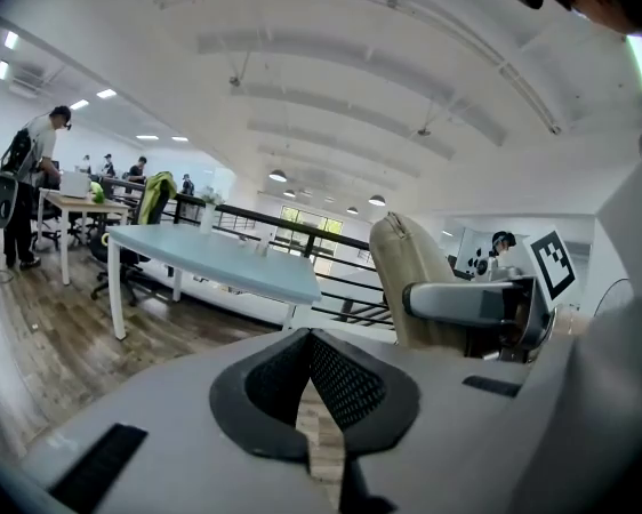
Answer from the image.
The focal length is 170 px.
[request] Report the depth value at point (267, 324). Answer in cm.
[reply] 157.2cm
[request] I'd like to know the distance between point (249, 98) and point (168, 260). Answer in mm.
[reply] 4589mm
